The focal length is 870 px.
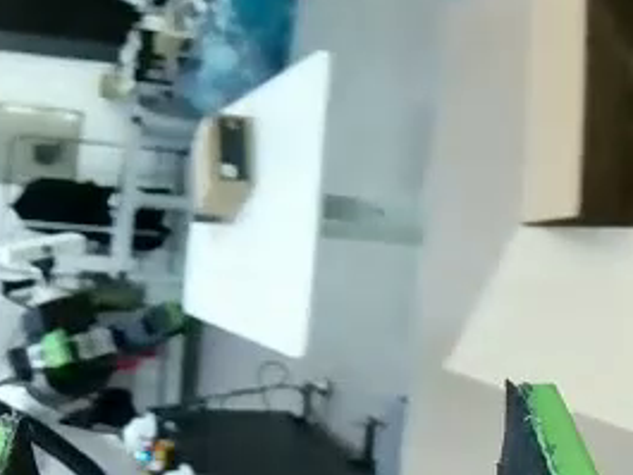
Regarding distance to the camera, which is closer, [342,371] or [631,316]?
[631,316]

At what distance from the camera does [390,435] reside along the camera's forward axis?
2910 mm

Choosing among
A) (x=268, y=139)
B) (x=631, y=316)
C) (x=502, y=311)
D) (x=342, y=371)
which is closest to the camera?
(x=631, y=316)

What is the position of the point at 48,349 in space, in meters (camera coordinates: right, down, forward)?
(-0.246, 0.105, 0.775)

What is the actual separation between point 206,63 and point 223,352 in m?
1.556

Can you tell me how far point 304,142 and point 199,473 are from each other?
133.6 centimetres

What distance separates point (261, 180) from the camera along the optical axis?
194.5cm

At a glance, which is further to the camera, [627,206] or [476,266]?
[476,266]

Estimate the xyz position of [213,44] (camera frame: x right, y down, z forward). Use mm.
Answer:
(-469, -898, 3950)

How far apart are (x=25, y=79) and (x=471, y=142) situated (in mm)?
4456

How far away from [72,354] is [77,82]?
4.469m

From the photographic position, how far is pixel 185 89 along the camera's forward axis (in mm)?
4091

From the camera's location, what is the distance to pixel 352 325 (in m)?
3.328

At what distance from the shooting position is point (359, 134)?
135.07 inches

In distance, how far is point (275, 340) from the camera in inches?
68.39

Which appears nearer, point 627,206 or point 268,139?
point 627,206

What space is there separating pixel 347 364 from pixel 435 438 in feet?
7.806

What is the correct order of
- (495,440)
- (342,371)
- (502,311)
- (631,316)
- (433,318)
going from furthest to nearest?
(342,371), (433,318), (495,440), (502,311), (631,316)

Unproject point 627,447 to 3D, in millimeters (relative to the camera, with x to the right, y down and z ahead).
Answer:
(249, 166, 651)

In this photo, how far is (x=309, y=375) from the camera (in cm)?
367.3

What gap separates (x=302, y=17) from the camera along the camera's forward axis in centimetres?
420.0

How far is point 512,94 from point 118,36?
4492mm

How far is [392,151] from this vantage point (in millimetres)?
3152
